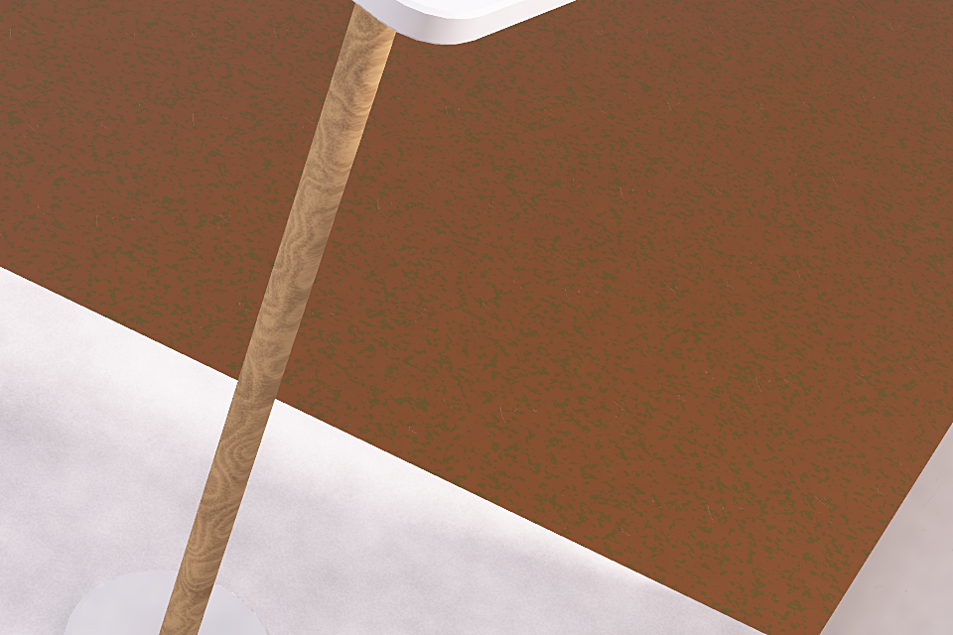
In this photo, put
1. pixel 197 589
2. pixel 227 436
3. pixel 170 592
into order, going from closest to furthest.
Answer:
pixel 227 436, pixel 197 589, pixel 170 592

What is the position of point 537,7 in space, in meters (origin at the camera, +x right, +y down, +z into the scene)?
(0.013, -0.064, 0.420)

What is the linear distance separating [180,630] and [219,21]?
185.7 centimetres

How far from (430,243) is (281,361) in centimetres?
166.2

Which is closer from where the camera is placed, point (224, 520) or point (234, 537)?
point (224, 520)

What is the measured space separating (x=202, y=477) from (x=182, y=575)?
9.5cm

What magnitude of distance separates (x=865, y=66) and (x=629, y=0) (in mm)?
342

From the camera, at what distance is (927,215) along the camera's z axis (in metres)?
2.54

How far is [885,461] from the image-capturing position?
2146mm

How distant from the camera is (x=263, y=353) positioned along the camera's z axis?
1.738 ft

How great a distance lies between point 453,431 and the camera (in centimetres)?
197.9

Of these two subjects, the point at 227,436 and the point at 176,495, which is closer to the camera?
the point at 227,436

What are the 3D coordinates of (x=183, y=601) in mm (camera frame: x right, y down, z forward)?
(-86, 83, 592)

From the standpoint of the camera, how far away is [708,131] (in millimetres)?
2534

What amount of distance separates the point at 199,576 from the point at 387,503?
12.4 cm

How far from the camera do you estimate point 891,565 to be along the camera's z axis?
0.64 metres

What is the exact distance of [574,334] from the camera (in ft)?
7.05

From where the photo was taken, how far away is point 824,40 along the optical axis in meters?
2.80

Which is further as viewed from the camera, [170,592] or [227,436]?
[170,592]

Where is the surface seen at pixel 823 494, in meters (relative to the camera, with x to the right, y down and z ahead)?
(0.355, 0.181, 2.076)

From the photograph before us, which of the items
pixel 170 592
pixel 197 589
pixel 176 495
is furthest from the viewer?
pixel 176 495

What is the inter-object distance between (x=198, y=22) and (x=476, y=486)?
74.8 cm

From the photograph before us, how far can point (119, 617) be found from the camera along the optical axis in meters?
0.62
